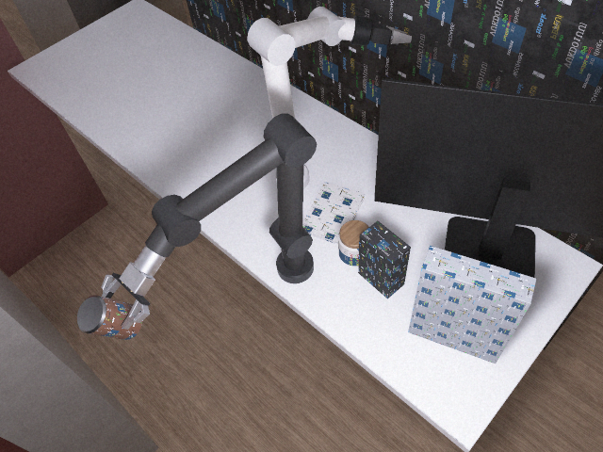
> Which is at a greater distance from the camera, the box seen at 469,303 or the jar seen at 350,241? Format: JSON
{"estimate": "jar"}
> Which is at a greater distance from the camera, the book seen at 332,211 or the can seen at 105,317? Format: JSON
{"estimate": "book"}
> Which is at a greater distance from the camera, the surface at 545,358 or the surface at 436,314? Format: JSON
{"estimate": "surface at 545,358"}
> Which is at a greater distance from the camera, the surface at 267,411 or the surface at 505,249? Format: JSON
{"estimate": "surface at 267,411"}
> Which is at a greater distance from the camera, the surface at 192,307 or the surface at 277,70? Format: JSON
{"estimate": "surface at 192,307"}
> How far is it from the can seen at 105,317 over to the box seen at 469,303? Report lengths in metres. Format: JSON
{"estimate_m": 0.70}
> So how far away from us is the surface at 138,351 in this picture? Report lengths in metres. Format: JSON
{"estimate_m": 2.26}
